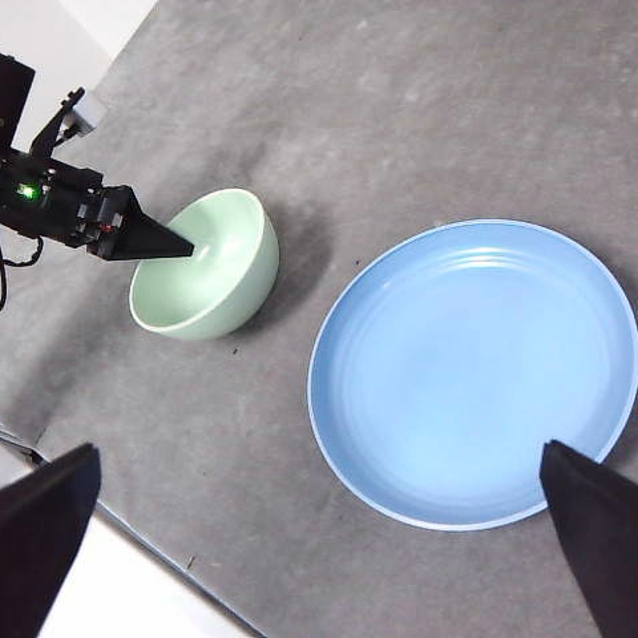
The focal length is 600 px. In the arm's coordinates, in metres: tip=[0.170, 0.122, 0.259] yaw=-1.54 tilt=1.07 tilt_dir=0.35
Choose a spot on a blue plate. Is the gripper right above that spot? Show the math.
Blue plate: pixel (476, 374)
Where the gripper would land: (565, 624)
Error right in the picture ≈ -0.019 m
Error up in the picture ≈ 0.137 m
Picture right, in the arm's axes = (cos(yaw), sin(yaw)) = (cos(-1.54), sin(-1.54)) = (0.031, -1.000)
Picture up, in the arm's axes = (-sin(yaw), cos(yaw)) = (1.000, 0.031)
Move = error right × picture right + error up × picture up = -0.019 × (0.031, -1.000) + 0.137 × (1.000, 0.031) = (0.136, 0.023) m
Goal = tip + move = (0.170, 0.122) + (0.136, 0.023) = (0.306, 0.145) m
Distance to move = √(0.136² + 0.023²) = 0.138 m
Lined up (within 0.02 m)? 0.138 ≥ 0.02, so no
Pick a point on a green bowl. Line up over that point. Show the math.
Green bowl: pixel (210, 266)
Where the gripper would land: (565, 624)
Error right in the picture ≈ -0.227 m
Error up in the picture ≈ 0.291 m
Picture right, in the arm's axes = (cos(yaw), sin(yaw)) = (cos(-1.54), sin(-1.54)) = (0.031, -1.000)
Picture up, in the arm's axes = (-sin(yaw), cos(yaw)) = (1.000, 0.031)
Move = error right × picture right + error up × picture up = -0.227 × (0.031, -1.000) + 0.291 × (1.000, 0.031) = (0.284, 0.236) m
Goal = tip + move = (0.170, 0.122) + (0.284, 0.236) = (0.454, 0.358) m
Distance to move = √(0.284² + 0.236²) = 0.369 m
Lined up before the move (within 0.02 m)? 0.369 ≥ 0.02, so no
